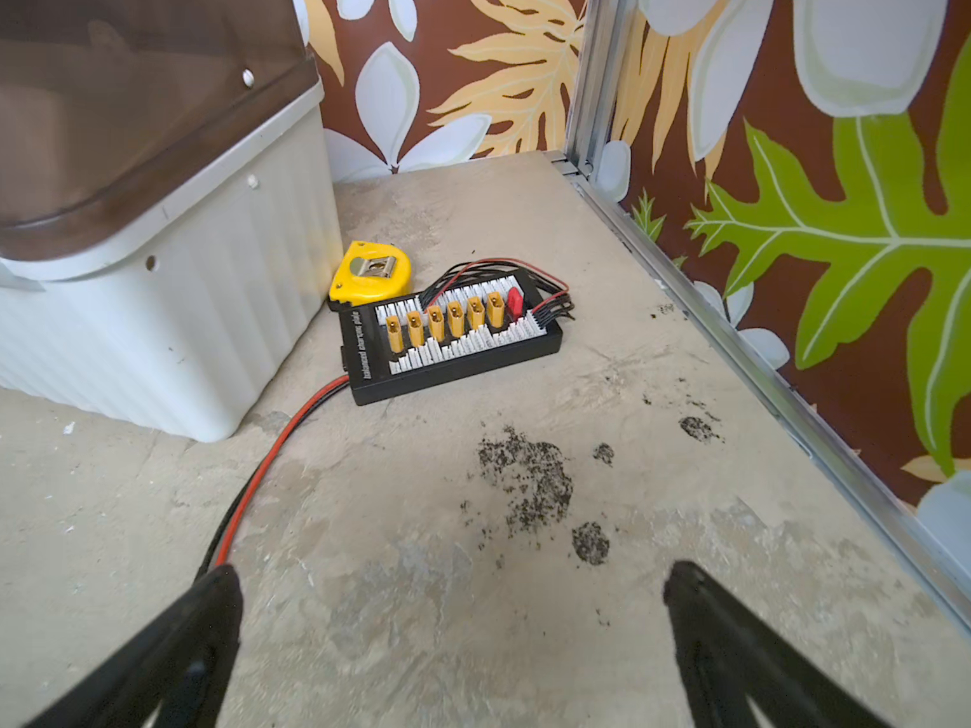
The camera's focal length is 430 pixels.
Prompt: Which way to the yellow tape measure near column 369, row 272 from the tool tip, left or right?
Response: That's left.

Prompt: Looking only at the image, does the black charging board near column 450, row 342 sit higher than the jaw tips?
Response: Yes.

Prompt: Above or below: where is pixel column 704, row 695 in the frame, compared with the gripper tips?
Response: Pixel column 704, row 695 appears below the gripper tips in the frame.

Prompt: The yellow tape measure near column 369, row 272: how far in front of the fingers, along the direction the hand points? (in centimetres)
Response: 23.6 centimetres more.

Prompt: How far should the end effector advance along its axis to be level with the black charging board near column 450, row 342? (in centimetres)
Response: 18.4 centimetres in the pointing direction.

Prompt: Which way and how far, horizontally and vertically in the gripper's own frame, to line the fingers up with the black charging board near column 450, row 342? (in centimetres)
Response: Move 0.2 centimetres to the right and 3.6 centimetres down.

